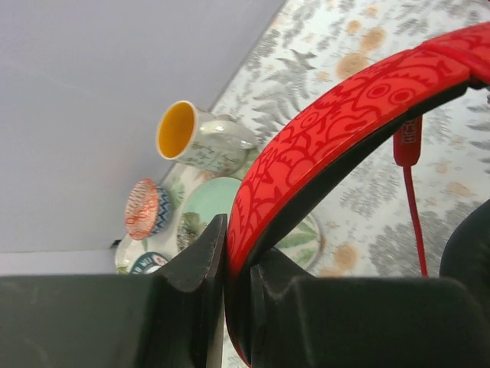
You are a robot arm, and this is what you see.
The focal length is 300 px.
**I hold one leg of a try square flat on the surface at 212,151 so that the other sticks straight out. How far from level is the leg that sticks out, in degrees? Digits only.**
1

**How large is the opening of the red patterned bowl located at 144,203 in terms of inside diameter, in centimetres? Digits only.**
11

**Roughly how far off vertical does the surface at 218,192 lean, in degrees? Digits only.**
74

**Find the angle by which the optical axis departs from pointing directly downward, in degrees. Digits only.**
40

